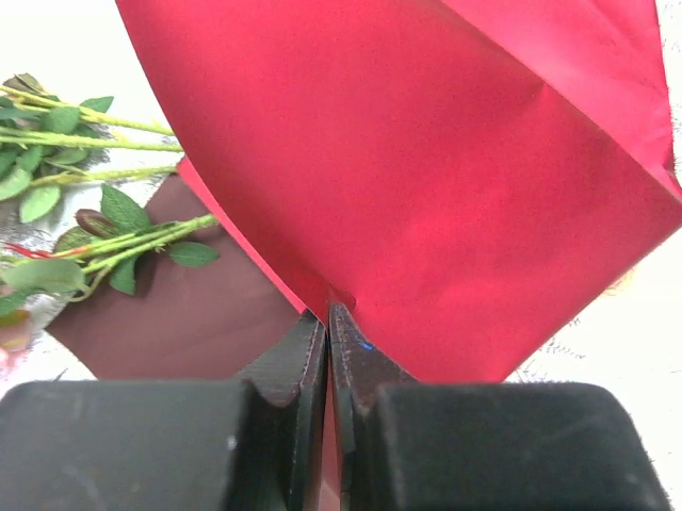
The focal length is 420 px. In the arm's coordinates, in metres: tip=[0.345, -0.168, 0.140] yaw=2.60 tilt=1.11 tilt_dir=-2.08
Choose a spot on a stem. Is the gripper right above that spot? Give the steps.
Stem: at (65, 178)
Going straight down, the gripper lands at: (328, 309)
Error right in the picture ≈ -0.193 m
Error up in the picture ≈ 0.103 m
Picture right, in the arm's axes = (cos(yaw), sin(yaw)) = (cos(2.60), sin(2.60)) = (-0.857, 0.516)
Picture up, in the arm's axes = (-sin(yaw), cos(yaw)) = (-0.516, -0.857)
Move = error right × picture right + error up × picture up = -0.193 × (-0.857, 0.516) + 0.103 × (-0.516, -0.857) = (0.112, -0.188) m
Goal = tip + move = (0.345, -0.168) + (0.112, -0.188) = (0.457, -0.356) m
Distance to move = √(0.112² + (-0.188)²) = 0.219 m
Lined up (within 0.02 m)? 0.219 ≥ 0.02, so no
